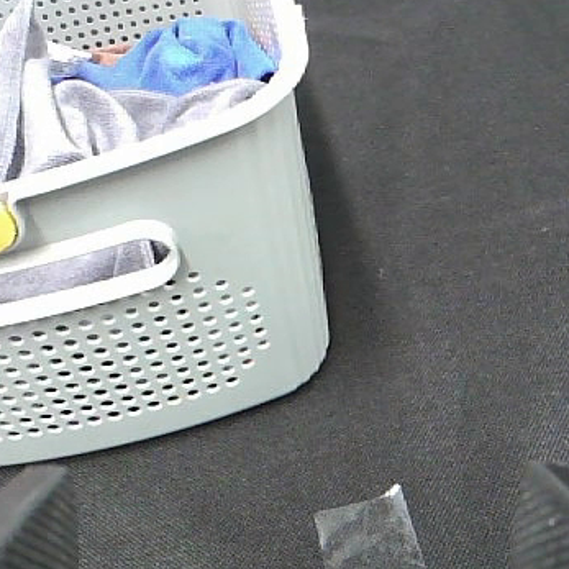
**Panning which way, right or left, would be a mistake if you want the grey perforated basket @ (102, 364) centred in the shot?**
Right.

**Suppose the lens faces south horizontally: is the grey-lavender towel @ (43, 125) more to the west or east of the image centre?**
East.

